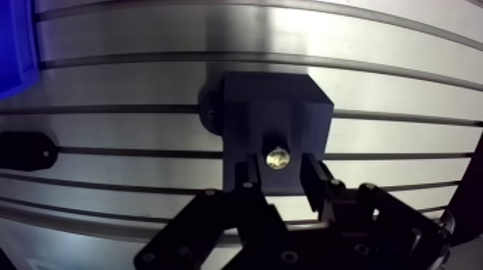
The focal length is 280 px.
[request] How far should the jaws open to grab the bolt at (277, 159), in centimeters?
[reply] 1.6 centimeters
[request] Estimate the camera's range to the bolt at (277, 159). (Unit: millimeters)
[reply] 182 millimeters
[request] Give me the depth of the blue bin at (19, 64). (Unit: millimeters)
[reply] 188 millimeters
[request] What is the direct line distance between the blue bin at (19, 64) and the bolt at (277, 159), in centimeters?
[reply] 23.7 centimeters
